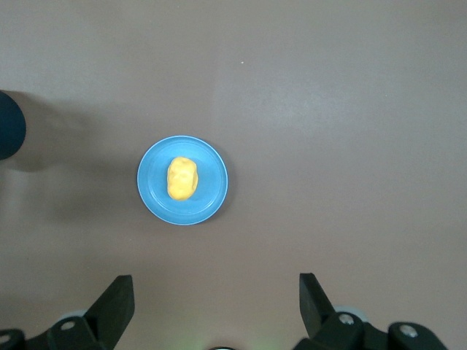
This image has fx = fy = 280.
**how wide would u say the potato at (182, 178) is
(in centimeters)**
6.4

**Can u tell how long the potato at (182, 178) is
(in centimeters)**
9.2

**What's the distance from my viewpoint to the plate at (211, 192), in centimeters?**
63.8

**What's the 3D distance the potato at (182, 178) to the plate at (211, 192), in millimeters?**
82

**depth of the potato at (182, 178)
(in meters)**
0.589

